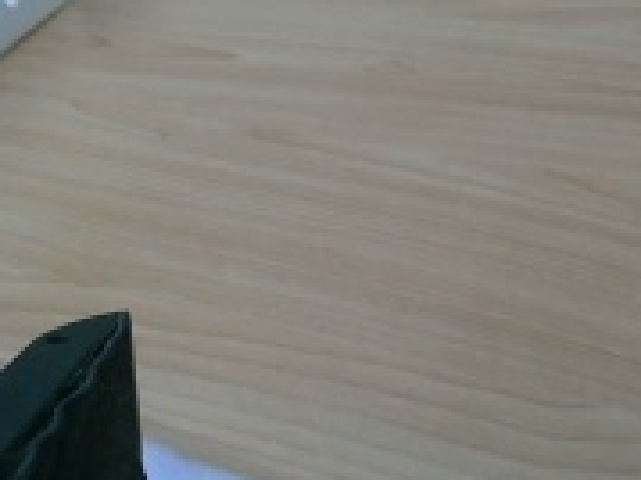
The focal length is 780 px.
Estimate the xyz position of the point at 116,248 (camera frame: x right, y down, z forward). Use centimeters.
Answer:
(-7.0, 0.4, 27.3)

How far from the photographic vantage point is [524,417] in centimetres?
19.9

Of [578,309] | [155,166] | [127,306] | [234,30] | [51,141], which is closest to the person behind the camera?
[578,309]

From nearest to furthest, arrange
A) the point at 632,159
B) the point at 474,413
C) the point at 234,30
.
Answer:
the point at 474,413 → the point at 632,159 → the point at 234,30

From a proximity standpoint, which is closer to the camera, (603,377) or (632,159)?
(603,377)

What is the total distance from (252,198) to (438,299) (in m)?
0.08

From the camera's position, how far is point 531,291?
231 millimetres

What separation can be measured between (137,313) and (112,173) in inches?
3.17

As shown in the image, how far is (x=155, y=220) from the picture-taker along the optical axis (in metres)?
0.28

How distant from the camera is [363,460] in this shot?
19.6 centimetres

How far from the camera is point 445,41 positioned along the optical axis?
1.140 ft

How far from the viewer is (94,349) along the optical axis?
0.09 meters

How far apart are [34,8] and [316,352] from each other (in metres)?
0.27

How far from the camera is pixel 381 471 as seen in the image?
7.59 inches

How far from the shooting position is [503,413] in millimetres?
200

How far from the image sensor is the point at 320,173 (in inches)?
11.35

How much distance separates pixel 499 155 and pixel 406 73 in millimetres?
69

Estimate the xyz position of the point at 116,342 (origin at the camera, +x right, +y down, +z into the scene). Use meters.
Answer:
(-0.024, 0.012, 0.091)

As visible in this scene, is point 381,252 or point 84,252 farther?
point 84,252

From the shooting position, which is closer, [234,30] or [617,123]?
[617,123]

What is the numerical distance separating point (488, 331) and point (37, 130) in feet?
0.71

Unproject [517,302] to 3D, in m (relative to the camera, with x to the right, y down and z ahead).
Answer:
(0.059, 0.019, 0.229)

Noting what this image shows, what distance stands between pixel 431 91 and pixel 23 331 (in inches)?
7.09
